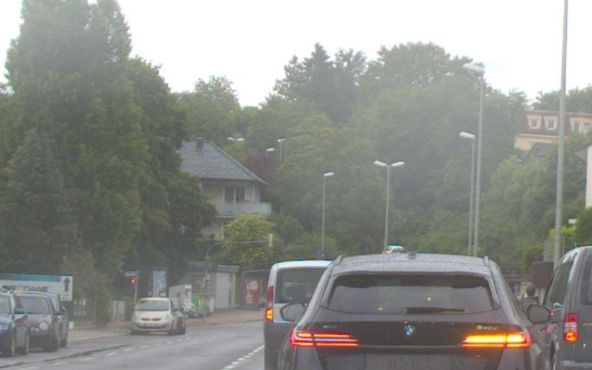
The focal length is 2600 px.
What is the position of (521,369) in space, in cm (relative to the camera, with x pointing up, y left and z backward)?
(-121, -149, -1711)

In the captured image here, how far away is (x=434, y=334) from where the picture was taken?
56.1ft

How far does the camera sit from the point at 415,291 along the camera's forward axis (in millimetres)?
17148

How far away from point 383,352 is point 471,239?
3.13ft

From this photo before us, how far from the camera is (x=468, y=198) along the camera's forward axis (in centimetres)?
1716

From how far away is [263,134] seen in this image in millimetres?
17345

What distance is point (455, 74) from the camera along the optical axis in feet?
56.3

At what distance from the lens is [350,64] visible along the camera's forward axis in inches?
678

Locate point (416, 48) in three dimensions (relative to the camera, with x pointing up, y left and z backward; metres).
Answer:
(0.89, -0.80, -17.16)

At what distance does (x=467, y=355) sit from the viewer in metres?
17.1

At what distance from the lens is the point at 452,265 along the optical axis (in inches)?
679

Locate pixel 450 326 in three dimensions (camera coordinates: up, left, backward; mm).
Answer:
(-926, -1017, -17143)

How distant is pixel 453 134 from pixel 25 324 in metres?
39.7

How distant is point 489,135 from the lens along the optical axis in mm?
17259
